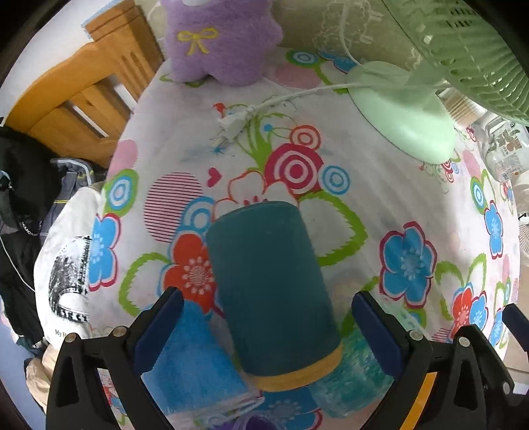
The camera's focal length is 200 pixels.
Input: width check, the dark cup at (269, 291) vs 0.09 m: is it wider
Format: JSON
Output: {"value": false}
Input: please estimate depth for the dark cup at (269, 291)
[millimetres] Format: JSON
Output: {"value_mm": 102}
